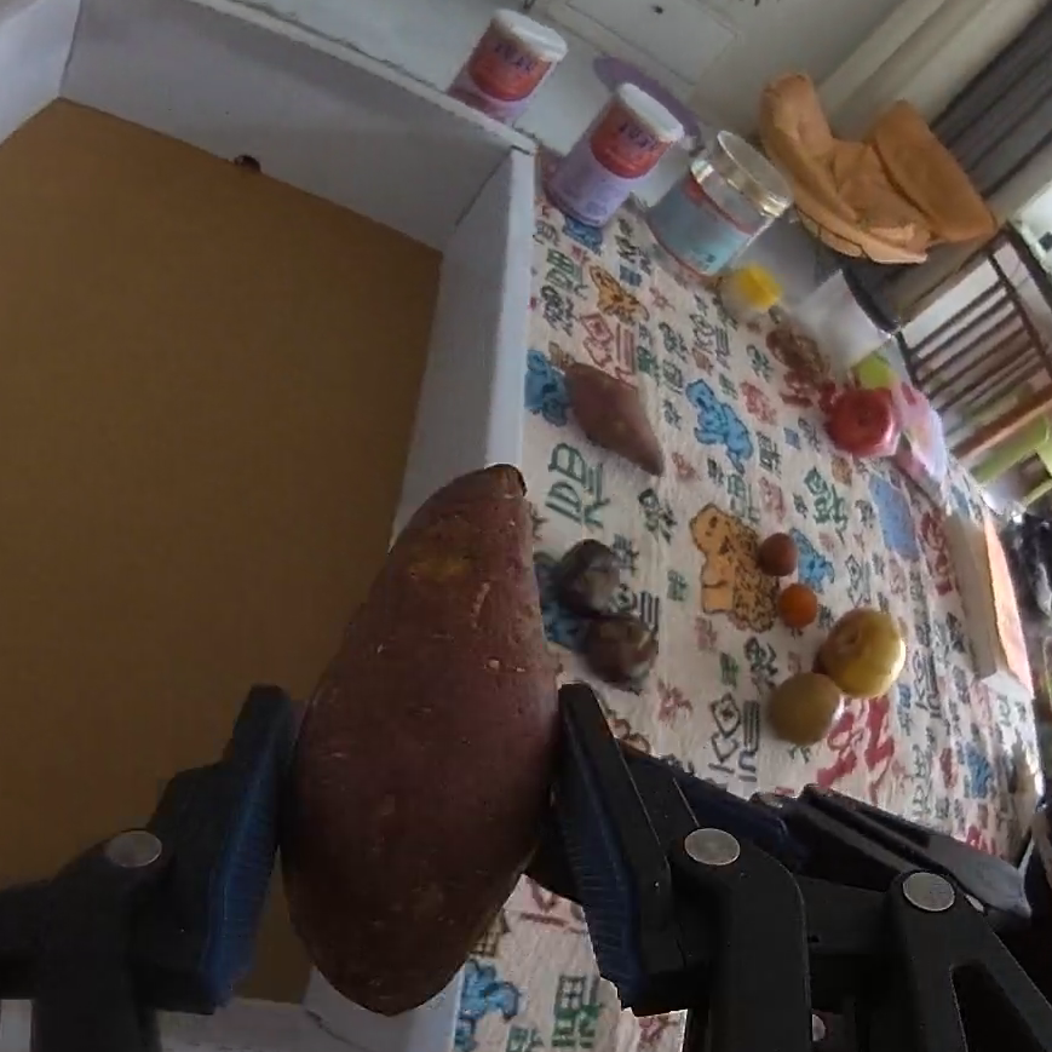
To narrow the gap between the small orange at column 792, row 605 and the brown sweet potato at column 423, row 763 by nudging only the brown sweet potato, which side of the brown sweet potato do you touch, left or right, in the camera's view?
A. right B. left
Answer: B
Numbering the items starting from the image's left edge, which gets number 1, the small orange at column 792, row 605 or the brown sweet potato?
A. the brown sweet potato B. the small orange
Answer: A
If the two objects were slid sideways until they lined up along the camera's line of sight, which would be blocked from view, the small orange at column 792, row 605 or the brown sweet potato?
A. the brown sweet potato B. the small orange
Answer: B
